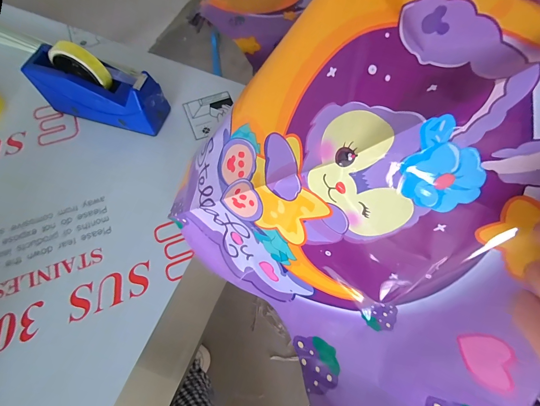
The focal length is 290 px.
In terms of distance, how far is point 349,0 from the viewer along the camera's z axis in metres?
0.19

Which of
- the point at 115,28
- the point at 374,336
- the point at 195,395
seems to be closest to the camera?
the point at 374,336

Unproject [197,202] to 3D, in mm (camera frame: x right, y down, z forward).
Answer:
(-94, -1, 370)

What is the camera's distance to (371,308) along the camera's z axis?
31.2 cm

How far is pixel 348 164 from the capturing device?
215 millimetres

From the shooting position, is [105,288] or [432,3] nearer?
[432,3]

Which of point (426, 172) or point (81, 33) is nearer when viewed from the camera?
point (426, 172)

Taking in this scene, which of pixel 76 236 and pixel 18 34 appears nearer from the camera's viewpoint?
pixel 76 236

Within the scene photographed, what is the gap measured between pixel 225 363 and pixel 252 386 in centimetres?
9.7

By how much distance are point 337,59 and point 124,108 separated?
1.309 ft

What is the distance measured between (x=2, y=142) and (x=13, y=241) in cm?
20.1

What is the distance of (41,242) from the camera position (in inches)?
17.08

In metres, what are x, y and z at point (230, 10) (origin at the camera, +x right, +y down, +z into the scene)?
(-0.101, -0.492, 0.732)

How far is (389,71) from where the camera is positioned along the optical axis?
0.655 ft

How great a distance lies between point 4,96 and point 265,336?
0.83 metres

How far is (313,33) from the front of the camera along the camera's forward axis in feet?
0.70

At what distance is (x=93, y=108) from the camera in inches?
19.50

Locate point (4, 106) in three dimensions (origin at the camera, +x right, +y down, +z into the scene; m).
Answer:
(-0.499, -0.180, 0.538)

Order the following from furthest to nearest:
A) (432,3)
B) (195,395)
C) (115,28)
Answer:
(115,28) > (195,395) > (432,3)

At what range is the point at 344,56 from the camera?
0.663ft

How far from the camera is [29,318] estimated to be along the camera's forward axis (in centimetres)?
39.2

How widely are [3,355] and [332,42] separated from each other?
20.82 inches

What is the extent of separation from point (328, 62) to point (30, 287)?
0.48 metres
